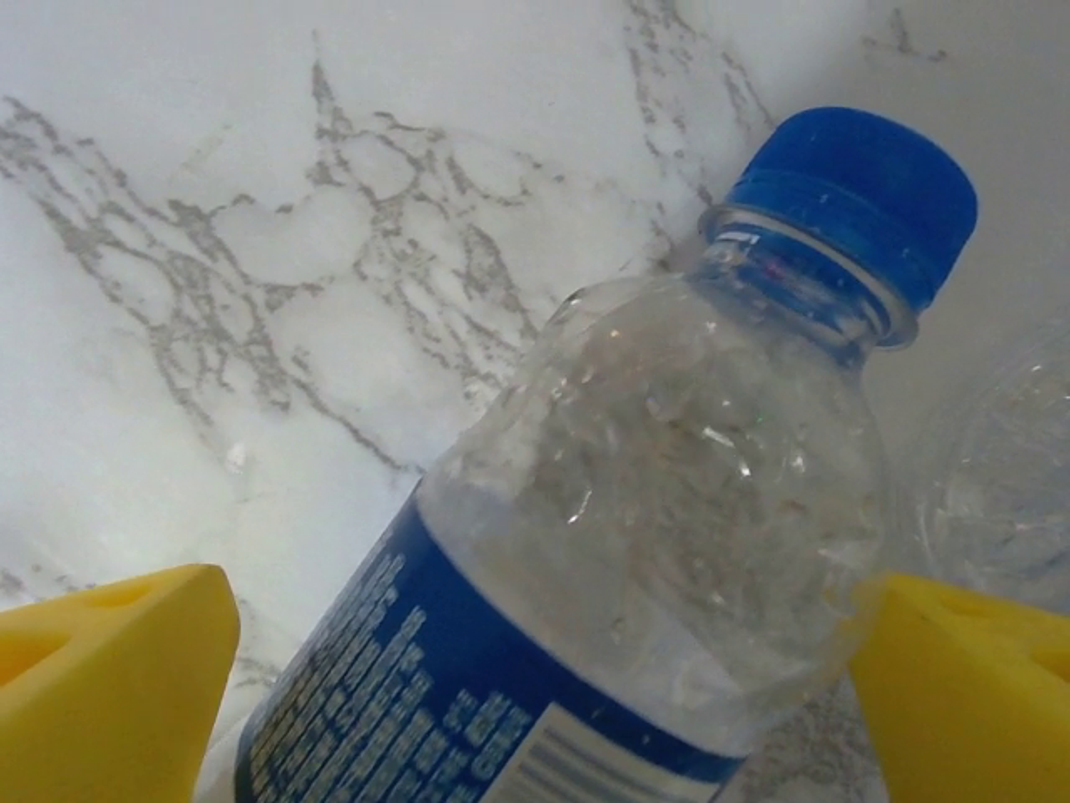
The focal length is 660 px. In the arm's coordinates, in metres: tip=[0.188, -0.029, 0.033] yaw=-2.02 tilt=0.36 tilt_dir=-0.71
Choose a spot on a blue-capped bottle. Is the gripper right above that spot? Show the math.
Blue-capped bottle: pixel (607, 593)
Going straight down, the gripper lands at: (539, 602)
Error right in the image ≈ 0.004 m
Error up in the image ≈ 0.014 m
Image right, in the arm's axes = (cos(yaw), sin(yaw)) = (cos(-2.02), sin(-2.02)) = (-0.434, -0.901)
Image up, in the arm's axes = (-sin(yaw), cos(yaw)) = (0.901, -0.434)
Move = error right × image right + error up × image up = 0.004 × (-0.434, -0.901) + 0.014 × (0.901, -0.434) = (0.011, -0.010) m
Goal = tip + move = (0.188, -0.029) + (0.011, -0.010) = (0.199, -0.039) m
Length of the move = √(0.011² + (-0.010)²) = 0.015 m
Lined up (within 0.02 m)? 0.015 < 0.02, so yes
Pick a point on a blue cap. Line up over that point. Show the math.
Blue cap: pixel (856, 179)
Going straight down, the gripper lands at: (539, 602)
Error right in the image ≈ 0.037 m
Error up in the image ≈ 0.058 m
Image right, in the arm's axes = (cos(yaw), sin(yaw)) = (cos(-2.02), sin(-2.02)) = (-0.434, -0.901)
Image up, in the arm's axes = (-sin(yaw), cos(yaw)) = (0.901, -0.434)
Move = error right × image right + error up × image up = 0.037 × (-0.434, -0.901) + 0.058 × (0.901, -0.434) = (0.036, -0.059) m
Goal = tip + move = (0.188, -0.029) + (0.036, -0.059) = (0.224, -0.088) m
Length of the move = √(0.036² + (-0.059)²) = 0.069 m
Lined up before moving (within 0.02 m)? 0.069 ≥ 0.02, so no
